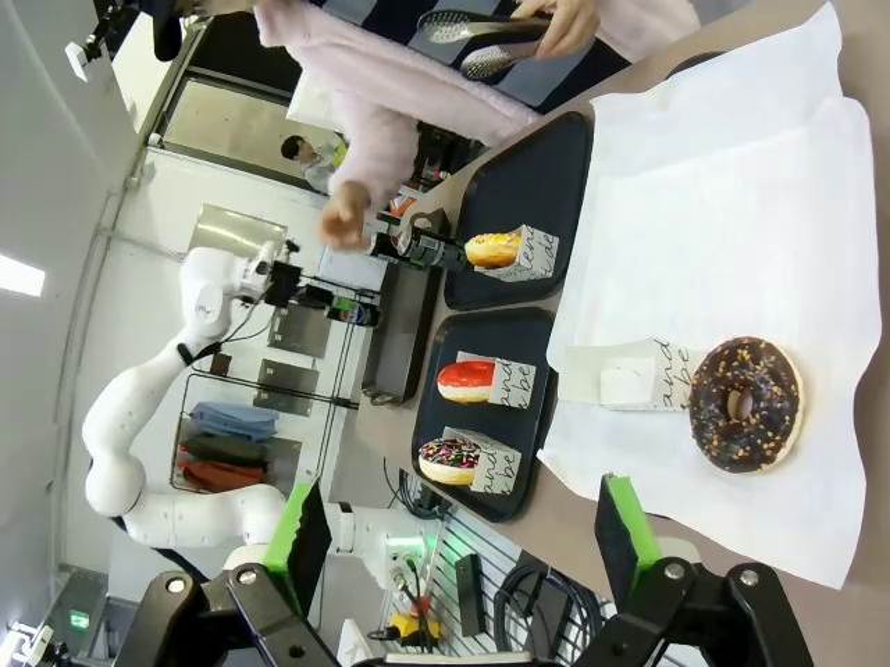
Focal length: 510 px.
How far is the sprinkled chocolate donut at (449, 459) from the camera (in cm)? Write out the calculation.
Real size ≈ 5.0 cm
Edge pixels: (449, 439), (449, 484)
Size in the image = 484 - 439 = 45 px
Distance from the camera = focal length · real size / size in the image = 510 · 5.0 / 45 = 56.7 cm
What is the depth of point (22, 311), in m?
2.37
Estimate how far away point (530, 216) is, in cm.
63.3
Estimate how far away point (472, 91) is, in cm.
66.8
